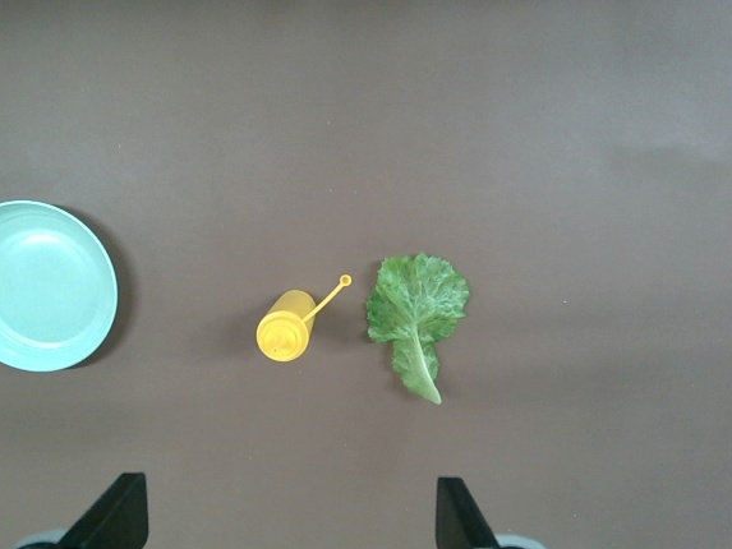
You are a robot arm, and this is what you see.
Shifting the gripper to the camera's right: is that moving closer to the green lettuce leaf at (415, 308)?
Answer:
yes
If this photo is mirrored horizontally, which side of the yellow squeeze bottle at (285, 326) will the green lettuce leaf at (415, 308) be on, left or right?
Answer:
left
